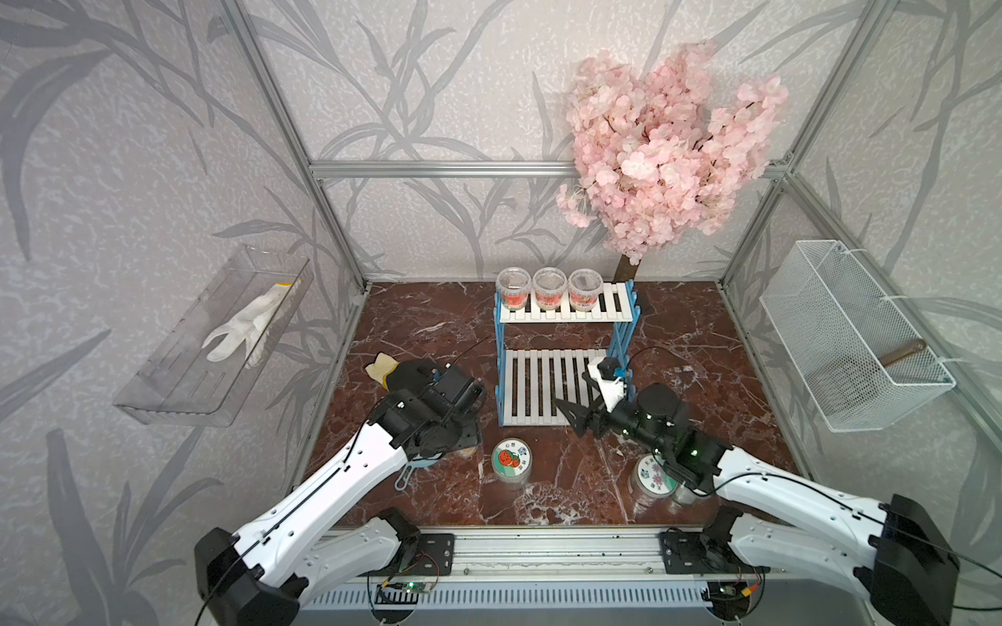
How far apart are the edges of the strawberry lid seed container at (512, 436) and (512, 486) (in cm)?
9.8
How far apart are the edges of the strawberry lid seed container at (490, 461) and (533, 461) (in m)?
0.087
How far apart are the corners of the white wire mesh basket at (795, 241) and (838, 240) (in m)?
0.098
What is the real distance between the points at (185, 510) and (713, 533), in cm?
88.6
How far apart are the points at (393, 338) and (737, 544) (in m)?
0.912
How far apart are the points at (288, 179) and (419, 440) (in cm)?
76.9
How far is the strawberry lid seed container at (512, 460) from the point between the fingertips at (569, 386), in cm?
19.9
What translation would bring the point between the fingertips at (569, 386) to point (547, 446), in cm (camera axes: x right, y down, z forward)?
-3.5, 16.8, 14.6
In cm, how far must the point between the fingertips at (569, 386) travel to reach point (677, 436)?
22.9
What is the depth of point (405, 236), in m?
1.142
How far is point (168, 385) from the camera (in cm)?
61.1
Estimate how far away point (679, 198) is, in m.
0.723
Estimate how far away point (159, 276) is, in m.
0.597
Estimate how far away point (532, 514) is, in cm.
80.0
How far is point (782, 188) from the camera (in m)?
0.975
